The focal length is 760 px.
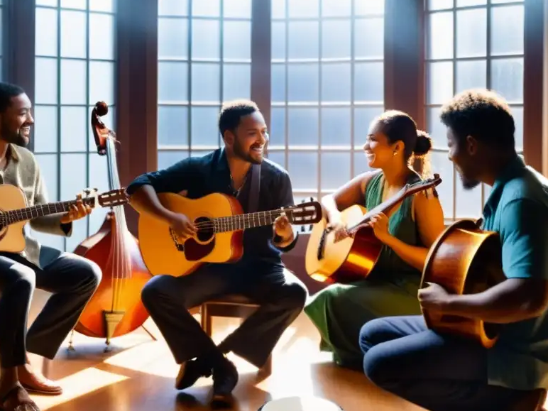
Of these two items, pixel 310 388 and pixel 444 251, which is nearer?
pixel 444 251

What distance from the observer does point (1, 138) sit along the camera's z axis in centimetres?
345

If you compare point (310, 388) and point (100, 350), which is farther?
point (100, 350)

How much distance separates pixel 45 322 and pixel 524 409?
81.1 inches

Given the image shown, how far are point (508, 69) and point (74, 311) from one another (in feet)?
9.98

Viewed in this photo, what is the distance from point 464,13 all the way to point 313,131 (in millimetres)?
1256

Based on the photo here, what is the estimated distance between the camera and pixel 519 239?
7.71 feet

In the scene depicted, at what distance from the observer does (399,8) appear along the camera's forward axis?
4986mm

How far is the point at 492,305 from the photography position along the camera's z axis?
233 cm

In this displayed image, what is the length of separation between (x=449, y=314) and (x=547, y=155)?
7.93ft

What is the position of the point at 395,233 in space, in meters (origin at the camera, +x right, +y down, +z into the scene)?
(0.56, 0.13, 3.55)

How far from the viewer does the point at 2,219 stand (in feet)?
10.8

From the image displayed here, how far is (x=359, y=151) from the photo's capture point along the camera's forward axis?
17.3ft

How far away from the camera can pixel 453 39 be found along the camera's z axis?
195 inches

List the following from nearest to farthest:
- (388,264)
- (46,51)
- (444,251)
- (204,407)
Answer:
(444,251) < (204,407) < (388,264) < (46,51)

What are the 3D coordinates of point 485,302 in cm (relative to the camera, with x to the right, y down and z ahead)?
(64, 29, 234)

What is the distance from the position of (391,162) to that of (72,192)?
8.06 ft

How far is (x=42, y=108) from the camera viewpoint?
16.4ft

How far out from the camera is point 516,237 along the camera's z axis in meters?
2.36

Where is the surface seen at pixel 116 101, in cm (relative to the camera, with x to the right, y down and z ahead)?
(-107, -71, 515)

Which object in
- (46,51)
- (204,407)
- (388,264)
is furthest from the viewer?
(46,51)

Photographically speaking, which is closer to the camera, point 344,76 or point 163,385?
point 163,385

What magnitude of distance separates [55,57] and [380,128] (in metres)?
2.47
